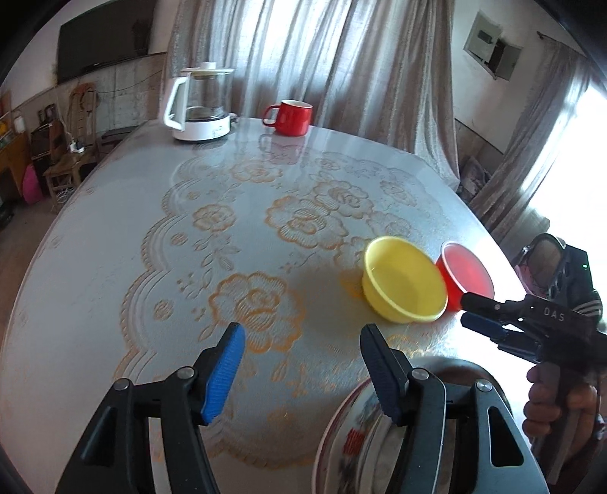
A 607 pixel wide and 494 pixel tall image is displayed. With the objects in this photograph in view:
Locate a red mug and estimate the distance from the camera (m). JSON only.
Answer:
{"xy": [290, 118], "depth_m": 0.482}

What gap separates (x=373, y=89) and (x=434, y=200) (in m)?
1.29

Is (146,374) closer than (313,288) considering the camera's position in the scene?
Yes

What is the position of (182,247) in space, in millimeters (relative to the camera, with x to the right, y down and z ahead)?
(-135, -20, 239)

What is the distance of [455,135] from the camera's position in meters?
1.37

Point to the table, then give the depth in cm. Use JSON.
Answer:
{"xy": [114, 266], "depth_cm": 19.8}

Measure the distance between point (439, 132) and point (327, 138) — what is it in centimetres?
151.2

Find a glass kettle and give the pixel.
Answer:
[201, 106]

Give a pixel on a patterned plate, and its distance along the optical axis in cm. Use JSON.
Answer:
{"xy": [353, 437], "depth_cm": 12.5}

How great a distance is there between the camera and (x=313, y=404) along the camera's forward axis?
0.17 m

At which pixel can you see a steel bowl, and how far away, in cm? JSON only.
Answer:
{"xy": [459, 367], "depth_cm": 14.0}

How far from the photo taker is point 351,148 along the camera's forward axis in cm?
56.6

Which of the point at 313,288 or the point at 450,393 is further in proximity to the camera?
the point at 313,288

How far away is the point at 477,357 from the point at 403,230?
23.9 cm

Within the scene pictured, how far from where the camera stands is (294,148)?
0.47 metres

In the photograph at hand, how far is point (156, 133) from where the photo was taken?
0.42 meters

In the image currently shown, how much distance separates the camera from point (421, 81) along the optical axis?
107.8 centimetres

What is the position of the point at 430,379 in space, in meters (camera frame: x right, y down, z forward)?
(0.045, 0.040, 0.066)

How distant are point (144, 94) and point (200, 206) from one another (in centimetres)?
174.4

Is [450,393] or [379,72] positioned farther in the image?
[379,72]

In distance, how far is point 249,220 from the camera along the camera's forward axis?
292 mm

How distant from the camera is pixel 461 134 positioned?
1740mm
